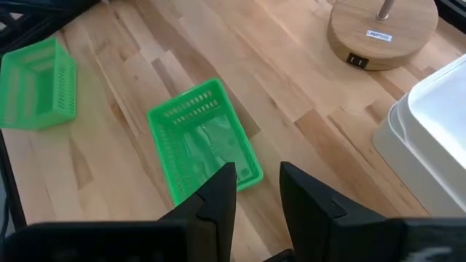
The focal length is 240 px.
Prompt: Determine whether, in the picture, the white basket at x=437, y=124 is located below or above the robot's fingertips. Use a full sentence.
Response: The white basket at x=437, y=124 appears above the robot's fingertips in the picture.

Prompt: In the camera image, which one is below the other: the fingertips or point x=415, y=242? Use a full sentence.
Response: In the camera image, point x=415, y=242 is below the fingertips.

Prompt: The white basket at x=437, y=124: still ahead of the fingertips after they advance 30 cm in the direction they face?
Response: no

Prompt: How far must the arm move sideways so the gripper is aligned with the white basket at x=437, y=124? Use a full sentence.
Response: The sideways correction needed to align the end effector with the white basket at x=437, y=124 is 20.4 cm to the right.

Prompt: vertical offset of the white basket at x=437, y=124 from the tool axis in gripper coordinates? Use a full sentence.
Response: The up/down move of the end effector in its own frame that lines it up with the white basket at x=437, y=124 is 2.5 cm down.

